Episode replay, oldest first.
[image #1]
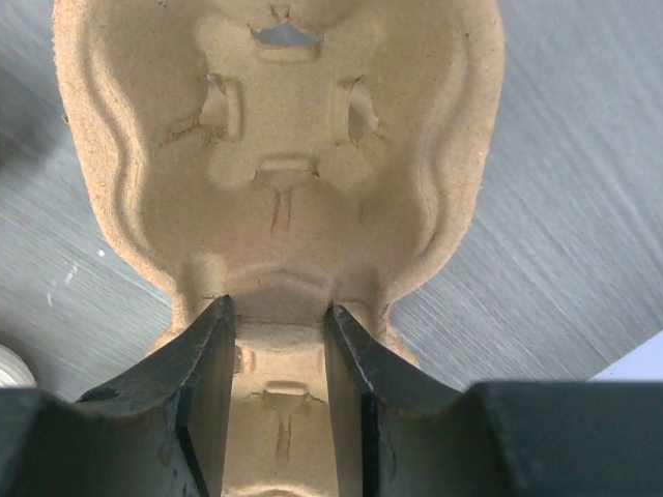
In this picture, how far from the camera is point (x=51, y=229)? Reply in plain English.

Roughly 258 mm.

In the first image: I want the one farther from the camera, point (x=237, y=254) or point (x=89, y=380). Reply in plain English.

That would be point (x=89, y=380).

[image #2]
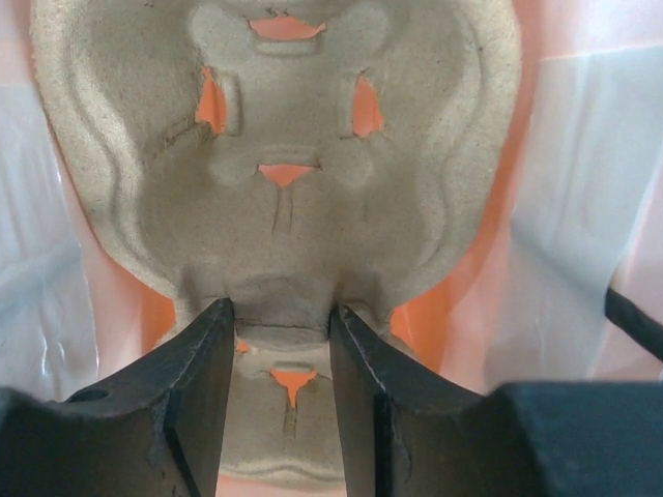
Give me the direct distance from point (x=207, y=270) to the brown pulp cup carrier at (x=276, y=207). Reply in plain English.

They're about 27 mm apart.

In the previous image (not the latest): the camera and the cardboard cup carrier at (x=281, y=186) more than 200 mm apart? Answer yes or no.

no

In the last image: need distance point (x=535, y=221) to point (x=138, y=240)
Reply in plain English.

approx 106 mm

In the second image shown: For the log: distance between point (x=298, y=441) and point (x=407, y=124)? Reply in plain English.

109 mm or so.

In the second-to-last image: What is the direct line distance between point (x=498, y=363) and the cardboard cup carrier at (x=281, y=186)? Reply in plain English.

About 296 mm, straight-line.

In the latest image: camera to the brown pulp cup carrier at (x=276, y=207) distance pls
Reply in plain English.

131 mm, roughly.

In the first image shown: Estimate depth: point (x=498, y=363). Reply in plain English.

About 383 mm from the camera.

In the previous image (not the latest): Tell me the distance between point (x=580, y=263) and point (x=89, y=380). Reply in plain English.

I'd say 375 mm.

